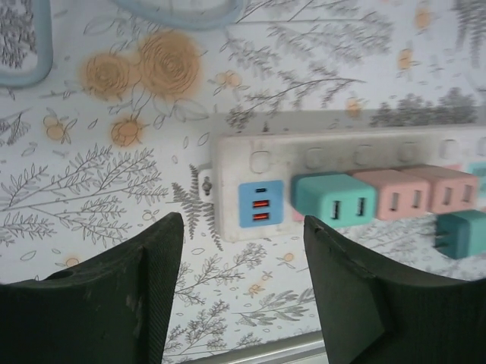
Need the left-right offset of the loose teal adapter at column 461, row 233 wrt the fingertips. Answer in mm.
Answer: right: 213 mm
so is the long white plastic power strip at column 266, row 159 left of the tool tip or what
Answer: no
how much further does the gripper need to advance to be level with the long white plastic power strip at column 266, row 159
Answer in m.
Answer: about 0.067 m
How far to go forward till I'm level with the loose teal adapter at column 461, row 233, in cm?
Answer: about 6.7 cm
